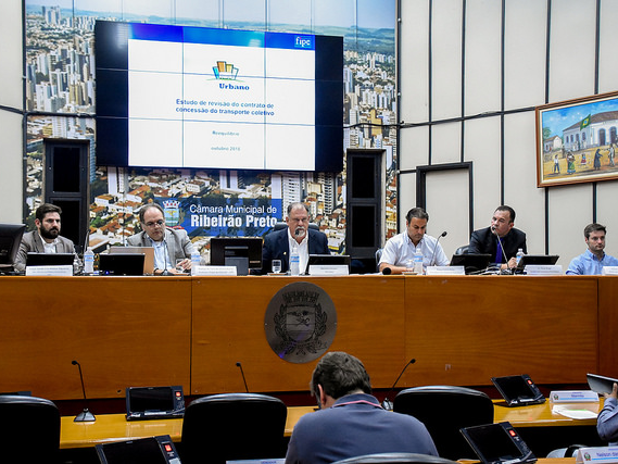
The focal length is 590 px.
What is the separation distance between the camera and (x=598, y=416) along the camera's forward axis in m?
2.49

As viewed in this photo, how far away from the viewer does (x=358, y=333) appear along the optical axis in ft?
10.1

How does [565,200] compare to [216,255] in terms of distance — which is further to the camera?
[565,200]

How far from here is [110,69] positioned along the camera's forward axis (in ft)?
21.4

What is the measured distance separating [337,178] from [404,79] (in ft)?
5.13

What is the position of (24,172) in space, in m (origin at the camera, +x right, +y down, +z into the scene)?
(-3.09, -0.65, 6.47)

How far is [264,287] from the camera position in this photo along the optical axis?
302 centimetres

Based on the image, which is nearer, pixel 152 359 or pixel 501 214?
pixel 152 359

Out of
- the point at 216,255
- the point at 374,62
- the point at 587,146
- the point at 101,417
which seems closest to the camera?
the point at 101,417

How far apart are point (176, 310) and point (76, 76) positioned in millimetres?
4611

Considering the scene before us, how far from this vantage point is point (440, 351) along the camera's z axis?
3.15 metres

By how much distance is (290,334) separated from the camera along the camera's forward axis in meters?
3.02

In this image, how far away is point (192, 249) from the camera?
5.01 m

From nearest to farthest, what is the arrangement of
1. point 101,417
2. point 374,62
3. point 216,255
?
point 101,417 < point 216,255 < point 374,62

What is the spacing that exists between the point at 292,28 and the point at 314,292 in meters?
4.94

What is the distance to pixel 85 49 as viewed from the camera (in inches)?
260

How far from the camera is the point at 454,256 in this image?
13.4ft

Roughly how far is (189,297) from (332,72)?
481 cm

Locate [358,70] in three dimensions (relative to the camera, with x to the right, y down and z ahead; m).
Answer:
(0.63, -2.02, 7.34)

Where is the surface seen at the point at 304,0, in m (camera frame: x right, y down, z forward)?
(-0.05, -2.83, 7.19)

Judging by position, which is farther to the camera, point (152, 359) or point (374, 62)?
point (374, 62)

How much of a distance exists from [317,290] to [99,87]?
457cm

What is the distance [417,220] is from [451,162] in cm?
248
